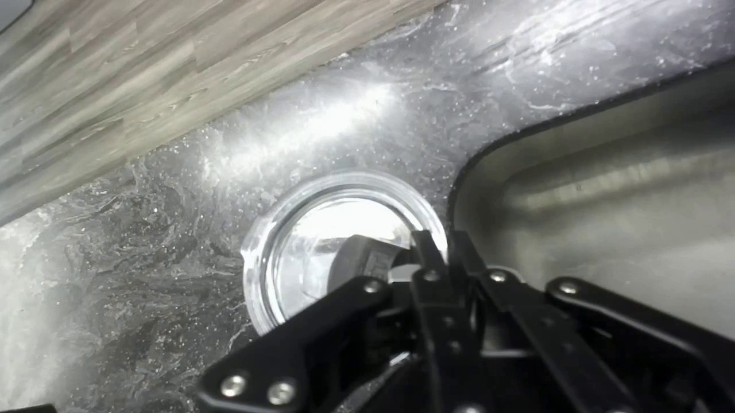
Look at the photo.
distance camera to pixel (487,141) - 21.4cm
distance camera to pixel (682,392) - 9.5cm
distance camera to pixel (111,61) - 171.6cm
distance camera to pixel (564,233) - 31.5cm
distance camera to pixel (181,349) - 29.4cm
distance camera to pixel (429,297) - 11.3cm
